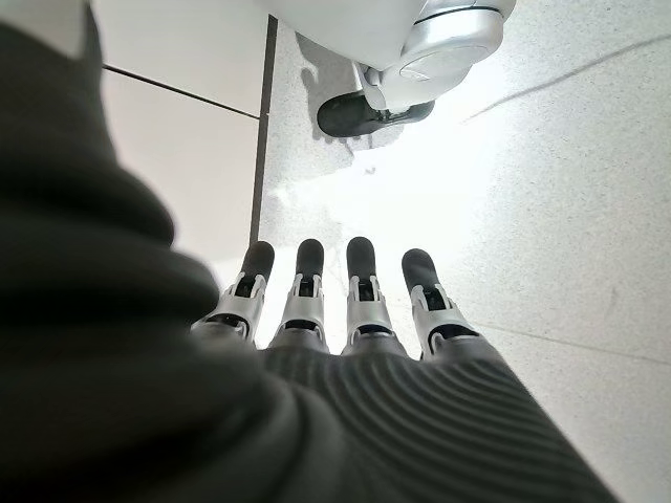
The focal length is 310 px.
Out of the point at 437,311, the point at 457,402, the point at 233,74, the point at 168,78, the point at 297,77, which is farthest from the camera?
the point at 297,77

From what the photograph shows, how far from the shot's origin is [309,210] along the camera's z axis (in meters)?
0.579

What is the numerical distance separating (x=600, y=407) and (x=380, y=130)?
2.064 ft

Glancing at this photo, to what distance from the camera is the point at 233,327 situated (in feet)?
0.289

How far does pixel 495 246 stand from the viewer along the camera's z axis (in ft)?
1.770

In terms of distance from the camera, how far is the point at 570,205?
1.642ft

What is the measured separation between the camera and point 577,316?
532 mm

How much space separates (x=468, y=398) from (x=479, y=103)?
55.6cm

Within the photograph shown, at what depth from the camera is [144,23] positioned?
244 mm

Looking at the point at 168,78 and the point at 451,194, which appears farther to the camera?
the point at 451,194

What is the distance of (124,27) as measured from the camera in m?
0.228

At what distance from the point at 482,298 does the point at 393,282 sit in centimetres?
15.7

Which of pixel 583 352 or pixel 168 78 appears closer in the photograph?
pixel 168 78

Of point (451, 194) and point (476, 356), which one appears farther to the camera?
point (451, 194)

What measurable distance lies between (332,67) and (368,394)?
566 mm

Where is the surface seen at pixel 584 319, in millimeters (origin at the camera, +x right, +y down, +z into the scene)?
(468, 113, 529)

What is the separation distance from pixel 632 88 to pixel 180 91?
616 millimetres

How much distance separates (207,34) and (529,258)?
57.1 centimetres

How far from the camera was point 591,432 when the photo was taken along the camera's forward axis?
565 millimetres

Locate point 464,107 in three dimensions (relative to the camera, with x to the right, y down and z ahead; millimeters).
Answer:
(247, -229, 496)

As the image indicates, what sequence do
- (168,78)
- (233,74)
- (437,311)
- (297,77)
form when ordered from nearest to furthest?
1. (437,311)
2. (168,78)
3. (233,74)
4. (297,77)

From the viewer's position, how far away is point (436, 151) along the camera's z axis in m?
0.520

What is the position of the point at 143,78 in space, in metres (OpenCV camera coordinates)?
(-0.133, -0.140, 0.253)
